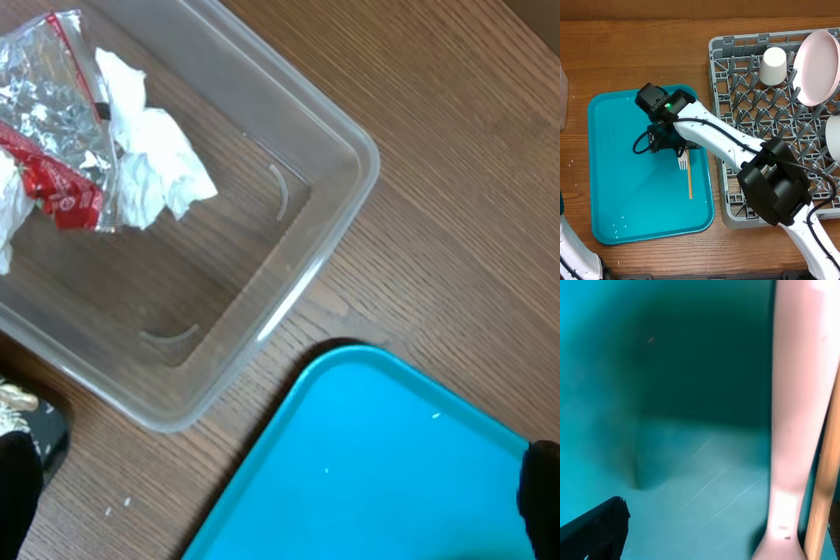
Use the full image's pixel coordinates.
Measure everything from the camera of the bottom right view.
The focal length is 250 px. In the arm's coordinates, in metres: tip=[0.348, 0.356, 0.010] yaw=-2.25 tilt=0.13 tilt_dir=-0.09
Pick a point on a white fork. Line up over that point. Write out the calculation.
White fork: at (804, 397)
Going straight down, the gripper lands at: (729, 492)
Offset right in the picture ≈ 0.024 m
Offset up in the picture ≈ 0.044 m
Picture right, in the arm's axes = (cos(yaw), sin(yaw)) = (cos(-2.25), sin(-2.25)) = (-0.628, -0.778)
Picture up, in the arm's axes = (-sin(yaw), cos(yaw)) = (0.778, -0.628)
Move = offset right * picture right + offset up * picture up = 0.024 * (-0.628, -0.778) + 0.044 * (0.778, -0.628) = (0.019, -0.046) m
New position = tip + move = (0.348, 0.356) + (0.019, -0.046) = (0.367, 0.310) m
Distance to move = sqrt(0.019^2 + (-0.046)^2) = 0.050 m
Already lined up (within 0.02 m)? 0.050 >= 0.02, so no
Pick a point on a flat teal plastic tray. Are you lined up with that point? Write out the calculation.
Flat teal plastic tray: at (691, 365)
Going straight down, the gripper lands at: (729, 492)
Offset right in the picture ≈ -0.014 m
Offset up in the picture ≈ 0.051 m
Picture right, in the arm's axes = (cos(yaw), sin(yaw)) = (cos(-2.25), sin(-2.25)) = (-0.628, -0.778)
Picture up, in the arm's axes = (-sin(yaw), cos(yaw)) = (0.778, -0.628)
Move = offset right * picture right + offset up * picture up = -0.014 * (-0.628, -0.778) + 0.051 * (0.778, -0.628) = (0.048, -0.021) m
New position = tip + move = (0.348, 0.356) + (0.048, -0.021) = (0.396, 0.335) m
Distance to move = sqrt(0.048^2 + (-0.021)^2) = 0.052 m
Lined up (within 0.02 m)? 0.052 >= 0.02, so no
